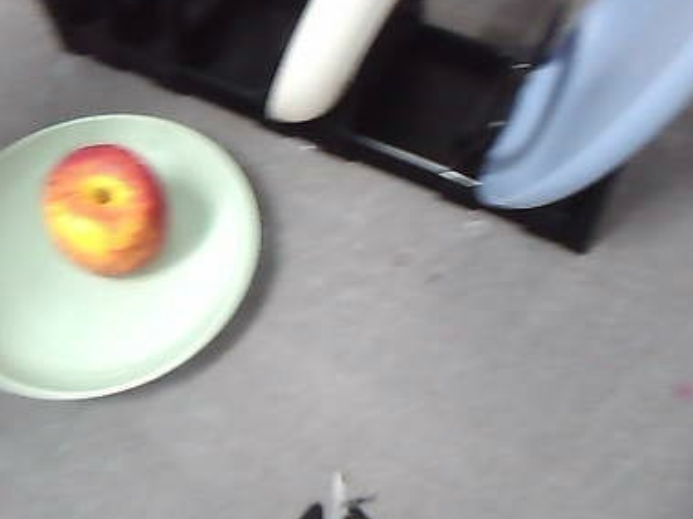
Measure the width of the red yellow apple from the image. roughly 6.7 cm
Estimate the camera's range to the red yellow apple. Looks like 46.1 cm.
